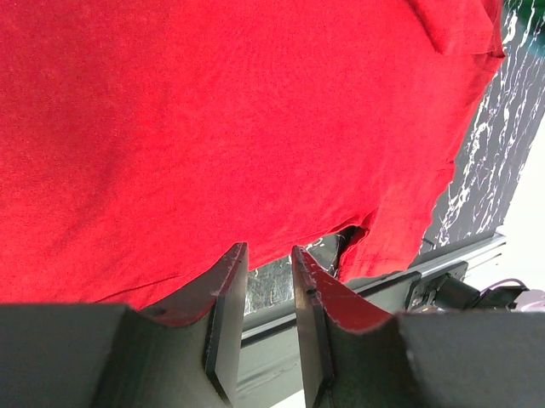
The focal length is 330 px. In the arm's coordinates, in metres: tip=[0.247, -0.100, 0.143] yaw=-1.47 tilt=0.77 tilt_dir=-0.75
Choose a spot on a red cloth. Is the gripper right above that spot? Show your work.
Red cloth: pixel (176, 131)
Where the gripper would land: (166, 178)
Error right in the picture ≈ 0.010 m
Error up in the picture ≈ 0.033 m
Picture right, in the arm's axes = (cos(yaw), sin(yaw)) = (cos(-1.47), sin(-1.47)) = (0.101, -0.995)
Picture up, in the arm's axes = (-sin(yaw), cos(yaw)) = (0.995, 0.101)
Move = error right × picture right + error up × picture up = 0.010 × (0.101, -0.995) + 0.033 × (0.995, 0.101) = (0.034, -0.007) m
New position = tip + move = (0.247, -0.100) + (0.034, -0.007) = (0.281, -0.107) m
Distance to move = √(0.034² + (-0.007)²) = 0.035 m
Lined up (within 0.02 m)? 0.035 ≥ 0.02, so no
